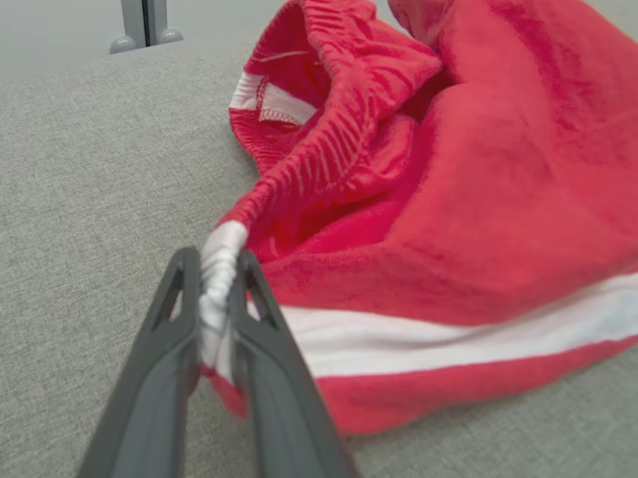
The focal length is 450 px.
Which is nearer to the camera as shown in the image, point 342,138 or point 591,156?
point 342,138

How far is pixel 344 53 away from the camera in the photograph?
0.522 feet

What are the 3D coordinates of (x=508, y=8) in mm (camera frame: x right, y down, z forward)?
(80, -100, 210)

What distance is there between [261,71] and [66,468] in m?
0.181

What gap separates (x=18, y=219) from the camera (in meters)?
0.170

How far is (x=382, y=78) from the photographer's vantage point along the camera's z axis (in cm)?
16.2

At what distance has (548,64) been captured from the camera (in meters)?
0.213

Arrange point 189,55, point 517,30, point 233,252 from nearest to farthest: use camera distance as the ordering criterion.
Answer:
point 233,252 < point 517,30 < point 189,55

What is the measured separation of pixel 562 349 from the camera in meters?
0.165

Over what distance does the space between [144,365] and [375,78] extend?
129 millimetres

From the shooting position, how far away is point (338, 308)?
12.6cm

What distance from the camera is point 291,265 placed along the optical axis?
0.120 meters

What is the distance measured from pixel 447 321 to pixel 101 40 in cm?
61.5

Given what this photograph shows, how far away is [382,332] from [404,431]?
1.63 inches

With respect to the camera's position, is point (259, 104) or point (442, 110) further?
point (259, 104)

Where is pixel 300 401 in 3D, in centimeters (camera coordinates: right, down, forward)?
(-0.3, 2.4, 6.8)

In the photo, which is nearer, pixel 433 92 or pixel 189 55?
pixel 433 92

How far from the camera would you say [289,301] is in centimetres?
12.2

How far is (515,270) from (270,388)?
9.8cm

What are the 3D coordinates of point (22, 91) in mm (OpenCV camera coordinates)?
(-188, -96, 255)

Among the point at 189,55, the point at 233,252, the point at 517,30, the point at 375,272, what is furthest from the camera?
the point at 189,55

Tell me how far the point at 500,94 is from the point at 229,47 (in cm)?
21.6

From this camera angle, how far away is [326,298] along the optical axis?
12.4 centimetres
